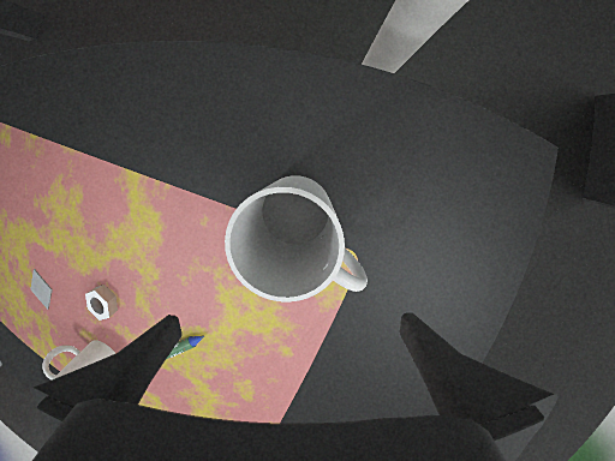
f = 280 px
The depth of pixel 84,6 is 0.779 m.
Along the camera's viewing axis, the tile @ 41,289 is 0.300 m out.
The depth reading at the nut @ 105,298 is 0.279 m.
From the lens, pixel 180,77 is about 0.237 m away.
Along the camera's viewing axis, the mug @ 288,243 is 0.271 m out.
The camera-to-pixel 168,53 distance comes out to 0.229 m.
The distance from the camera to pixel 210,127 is 0.250 m.
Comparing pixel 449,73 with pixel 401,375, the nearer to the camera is pixel 401,375.
